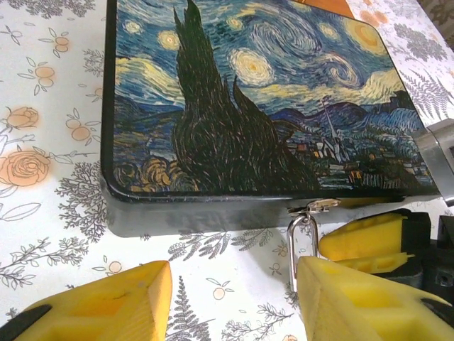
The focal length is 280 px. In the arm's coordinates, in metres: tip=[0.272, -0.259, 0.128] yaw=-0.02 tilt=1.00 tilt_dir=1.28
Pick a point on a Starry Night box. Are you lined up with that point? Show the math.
Starry Night box: pixel (248, 110)
Spot straight below the gripper: (210, 281)
Offset right in the image: about 0.020 m
Offset up in the image: about 0.094 m
Image right, in the arm's axes = (cos(yaw), sin(yaw)) = (cos(-0.02), sin(-0.02)) = (1.000, -0.020)
Image up, in the arm's axes = (-sin(yaw), cos(yaw)) = (0.020, 1.000)
Move = offset right * image right + offset up * image up = 0.020 * (1.000, -0.020) + 0.094 * (0.020, 1.000) = (0.022, 0.094) m
Goal = tip + move = (0.272, -0.259) + (0.022, 0.094) = (0.294, -0.165) m
Distance to move = sqrt(0.022^2 + 0.094^2) = 0.097 m
Lined up (within 0.02 m)? 0.097 >= 0.02, so no
